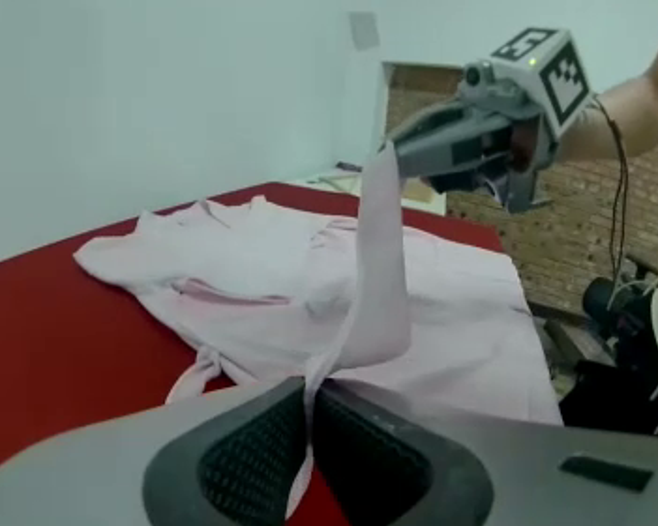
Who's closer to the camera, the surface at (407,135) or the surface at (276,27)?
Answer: The surface at (407,135).
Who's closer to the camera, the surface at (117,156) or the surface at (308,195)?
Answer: The surface at (117,156).
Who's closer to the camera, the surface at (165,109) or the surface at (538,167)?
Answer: The surface at (538,167).
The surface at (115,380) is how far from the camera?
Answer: 20.6 cm.
